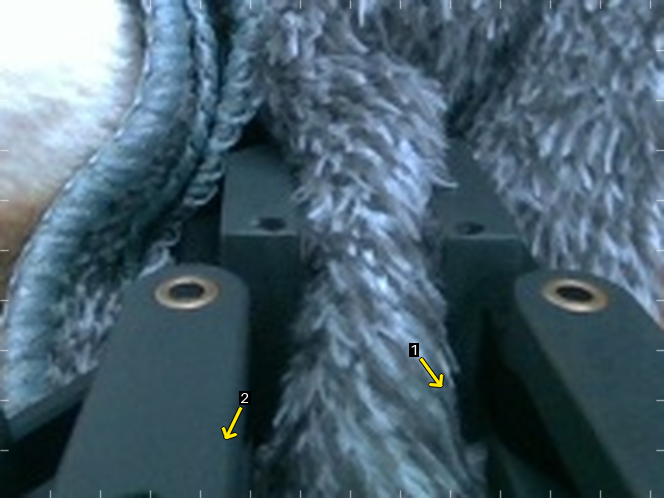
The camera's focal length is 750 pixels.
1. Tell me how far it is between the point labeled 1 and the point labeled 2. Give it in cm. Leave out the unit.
3.2
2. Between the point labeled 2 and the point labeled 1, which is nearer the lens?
point labeled 2
